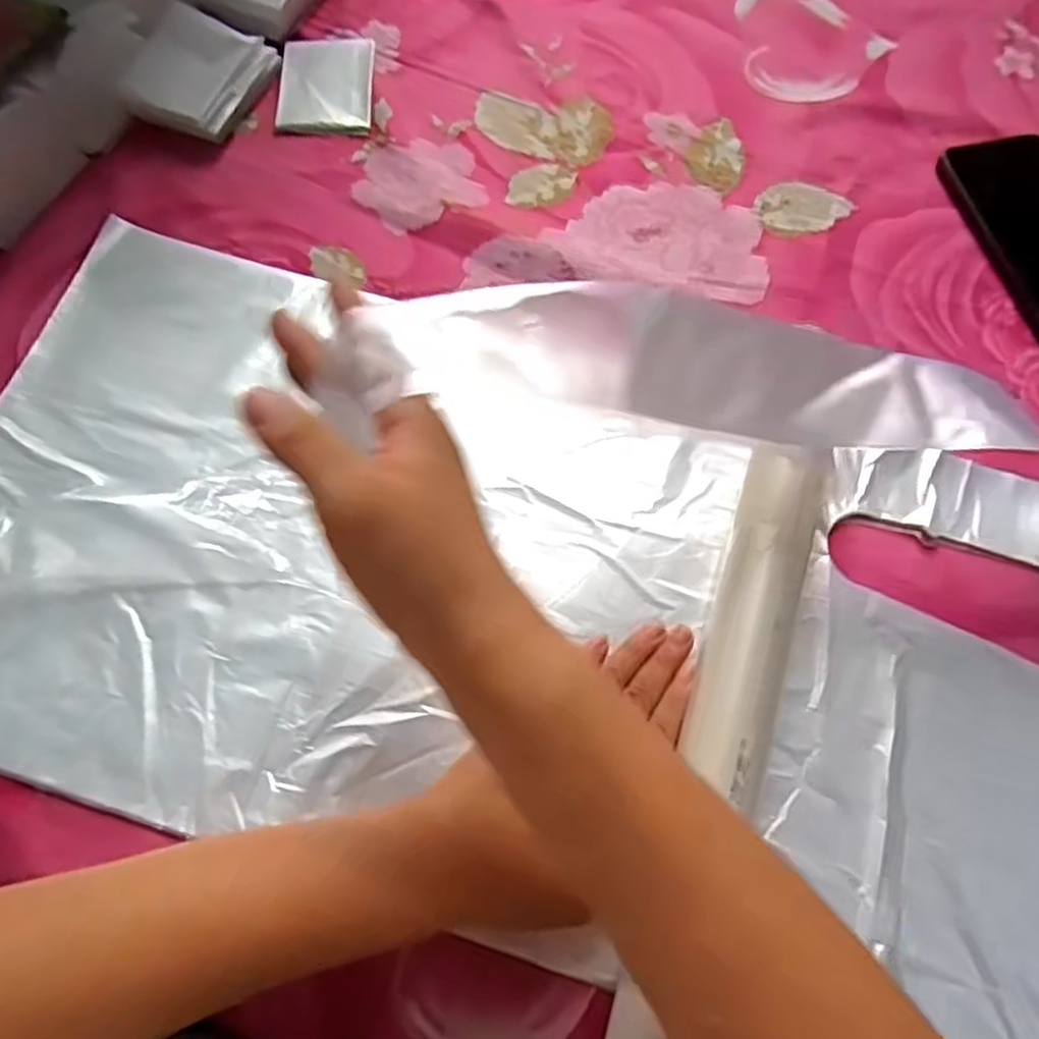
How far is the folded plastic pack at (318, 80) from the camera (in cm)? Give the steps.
Endpoints: (279, 86), (373, 86)
Physical size ≈ 6.5 cm
Apparent size = 373 - 279 = 94 px
Focal length ≈ 750 px
Distance = focal length × physical size / apparent size = 750 × 6.5 / 94 = 51.9 cm
